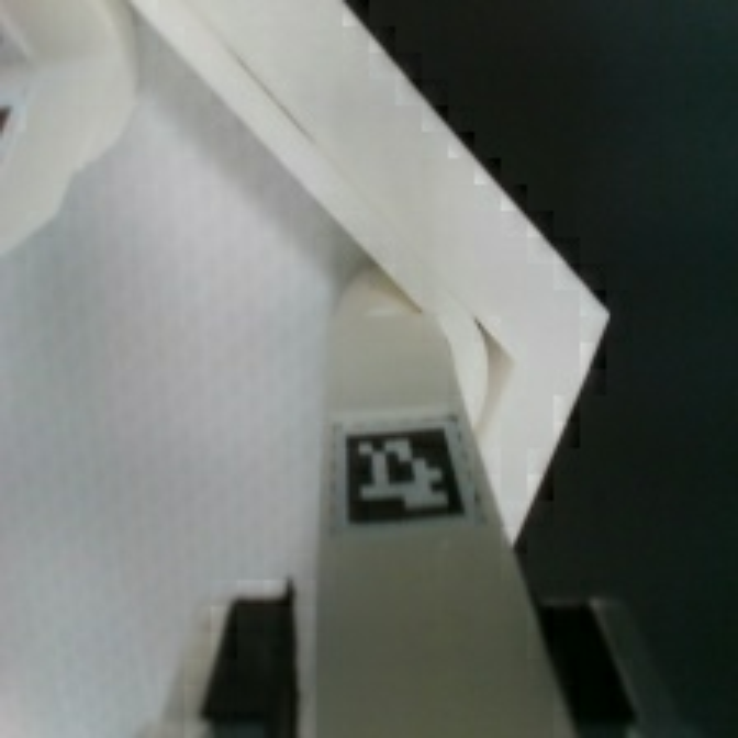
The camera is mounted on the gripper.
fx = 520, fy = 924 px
From the viewpoint of this photo, the point at (126, 611) is 7 inches away.
In this image, the depth of the point at (571, 60) is roughly 6 inches.
Measured from the camera, the point at (499, 245) is 6 inches away.
Relative to the camera, the point at (400, 291) sits at a depth of 6 inches.
Along the camera's viewing axis, the point at (696, 485) is 8 inches out.
